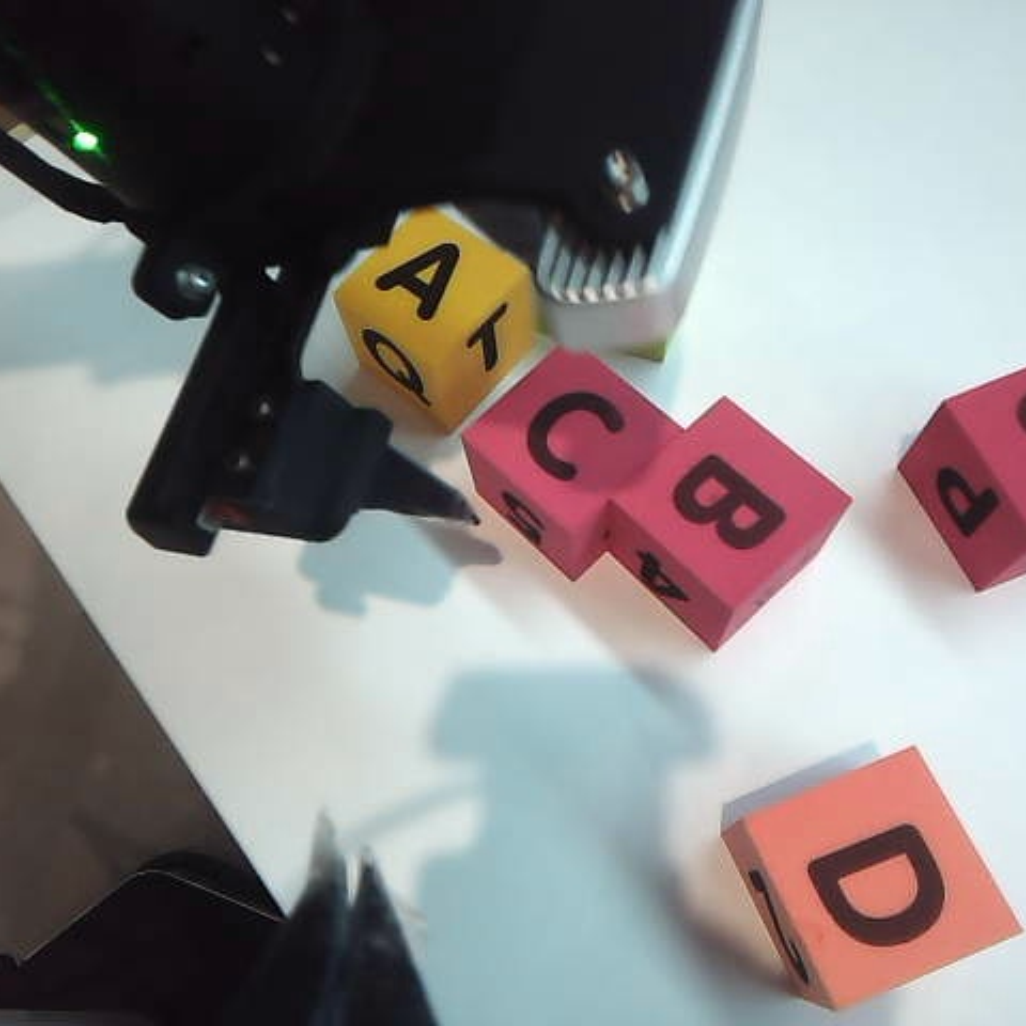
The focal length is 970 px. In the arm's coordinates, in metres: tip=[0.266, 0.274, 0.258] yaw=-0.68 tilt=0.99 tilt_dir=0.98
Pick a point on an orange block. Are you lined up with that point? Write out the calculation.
Orange block: pixel (871, 888)
Where the gripper would land if it went straight down: (512, 938)
Offset right in the image ≈ 0.096 m
Offset up in the image ≈ 0.013 m
Image right, in the arm's axes = (cos(yaw), sin(yaw)) = (cos(-0.68), sin(-0.68)) = (0.778, -0.629)
Image up, in the arm's axes = (-sin(yaw), cos(yaw)) = (0.629, 0.778)
Move = offset right · image right + offset up · image up = 0.096 · (0.778, -0.629) + 0.013 · (0.629, 0.778) = (0.083, -0.050) m
Goal = tip + move = (0.266, 0.274) + (0.083, -0.050) = (0.349, 0.224) m
Length of the move = √(0.083² + (-0.050)²) = 0.097 m
Lined up (within 0.02 m)? 0.097 ≥ 0.02, so no
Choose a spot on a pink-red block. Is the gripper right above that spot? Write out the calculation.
Pink-red block: pixel (1009, 464)
Where the gripper would land if it went straight down: (512, 938)
Offset right in the image ≈ 0.152 m
Offset up in the image ≈ 0.130 m
Image right, in the arm's axes = (cos(yaw), sin(yaw)) = (cos(-0.68), sin(-0.68)) = (0.778, -0.629)
Image up, in the arm's axes = (-sin(yaw), cos(yaw)) = (0.629, 0.778)
Move = offset right · image right + offset up · image up = 0.152 · (0.778, -0.629) + 0.130 · (0.629, 0.778) = (0.200, 0.006) m
Goal = tip + move = (0.266, 0.274) + (0.200, 0.006) = (0.466, 0.280) m
Length of the move = √(0.200² + 0.006²) = 0.200 m
Lined up (within 0.02 m)? 0.200 ≥ 0.02, so no
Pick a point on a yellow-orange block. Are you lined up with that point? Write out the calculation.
Yellow-orange block: pixel (434, 308)
Where the gripper would land if it went straight down: (512, 938)
Offset right in the image ≈ -0.021 m
Offset up in the image ≈ 0.198 m
Image right, in the arm's axes = (cos(yaw), sin(yaw)) = (cos(-0.68), sin(-0.68)) = (0.778, -0.629)
Image up, in the arm's axes = (-sin(yaw), cos(yaw)) = (0.629, 0.778)
Move = offset right · image right + offset up · image up = -0.021 · (0.778, -0.629) + 0.198 · (0.629, 0.778) = (0.108, 0.167) m
Goal = tip + move = (0.266, 0.274) + (0.108, 0.167) = (0.374, 0.441) m
Length of the move = √(0.108² + 0.167²) = 0.199 m
Lined up (within 0.02 m)? 0.199 ≥ 0.02, so no
